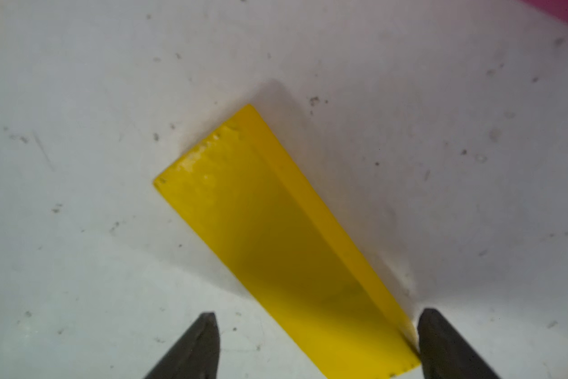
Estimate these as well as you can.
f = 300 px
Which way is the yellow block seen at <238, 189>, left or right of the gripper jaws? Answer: Left for the yellow block seen at <238, 189>.
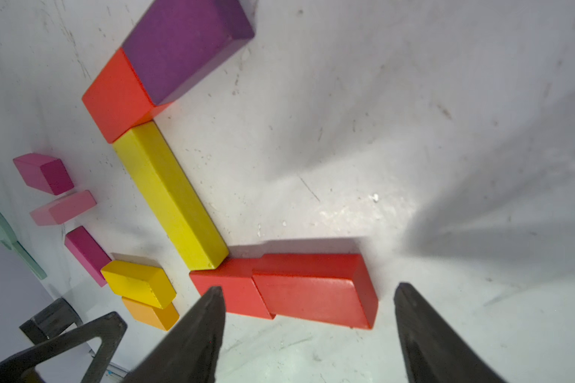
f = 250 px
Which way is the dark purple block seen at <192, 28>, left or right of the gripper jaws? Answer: Left for the dark purple block seen at <192, 28>.
